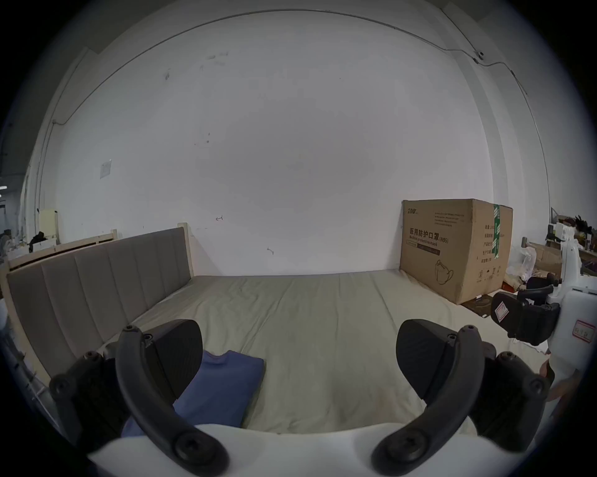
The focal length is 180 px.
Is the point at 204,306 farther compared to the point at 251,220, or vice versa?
the point at 251,220

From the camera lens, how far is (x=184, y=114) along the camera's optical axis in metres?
0.930

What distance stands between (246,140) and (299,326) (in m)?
1.091

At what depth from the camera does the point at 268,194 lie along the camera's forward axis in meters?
1.065

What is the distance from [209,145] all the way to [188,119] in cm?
32.7

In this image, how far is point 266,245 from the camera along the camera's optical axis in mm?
1113

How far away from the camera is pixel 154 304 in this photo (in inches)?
25.68

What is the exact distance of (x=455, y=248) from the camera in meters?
0.628

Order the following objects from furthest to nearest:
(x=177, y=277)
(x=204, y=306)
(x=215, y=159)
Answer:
1. (x=215, y=159)
2. (x=177, y=277)
3. (x=204, y=306)

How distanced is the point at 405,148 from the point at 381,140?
20.0cm

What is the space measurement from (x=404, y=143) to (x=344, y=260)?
0.964 m

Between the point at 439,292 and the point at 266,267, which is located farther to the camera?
the point at 266,267

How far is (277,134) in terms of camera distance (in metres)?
0.998

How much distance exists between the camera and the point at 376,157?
1034mm

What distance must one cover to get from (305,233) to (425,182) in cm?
98.6

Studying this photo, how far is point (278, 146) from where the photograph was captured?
3.322ft

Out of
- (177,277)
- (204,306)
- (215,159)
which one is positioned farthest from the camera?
(215,159)

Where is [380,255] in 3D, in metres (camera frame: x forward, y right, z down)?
(1.147, 0.566, 0.110)

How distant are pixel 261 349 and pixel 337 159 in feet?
3.560

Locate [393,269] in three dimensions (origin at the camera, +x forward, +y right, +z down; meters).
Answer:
(1.131, 0.669, 0.213)

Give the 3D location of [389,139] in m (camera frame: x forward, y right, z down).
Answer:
(1.003, 0.634, -0.700)

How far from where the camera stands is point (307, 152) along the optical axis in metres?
1.025

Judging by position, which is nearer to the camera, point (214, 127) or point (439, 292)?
point (439, 292)
